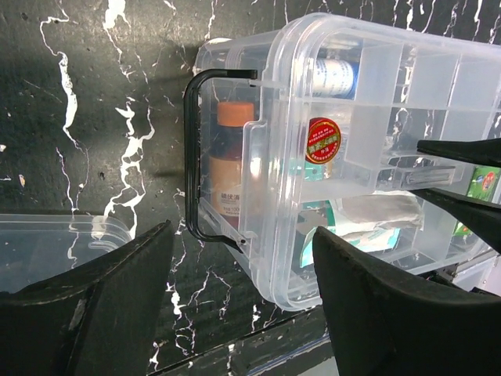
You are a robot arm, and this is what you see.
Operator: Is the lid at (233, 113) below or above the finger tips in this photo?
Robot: Above.
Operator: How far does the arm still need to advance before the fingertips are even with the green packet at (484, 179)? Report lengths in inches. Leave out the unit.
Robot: 2.7
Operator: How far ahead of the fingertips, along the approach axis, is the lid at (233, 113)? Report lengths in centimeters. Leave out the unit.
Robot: 10.9
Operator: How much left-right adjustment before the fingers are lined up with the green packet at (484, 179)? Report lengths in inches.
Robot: right by 7.0
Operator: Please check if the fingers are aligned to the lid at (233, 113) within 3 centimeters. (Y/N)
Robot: Y.
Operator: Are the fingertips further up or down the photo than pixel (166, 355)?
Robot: Up.
